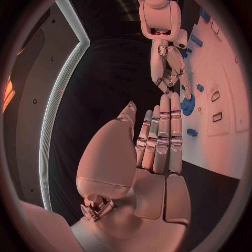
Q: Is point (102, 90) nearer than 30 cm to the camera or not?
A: no
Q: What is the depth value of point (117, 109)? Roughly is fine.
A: about 62 cm
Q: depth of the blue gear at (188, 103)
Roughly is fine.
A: about 17 cm
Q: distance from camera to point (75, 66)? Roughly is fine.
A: about 89 cm
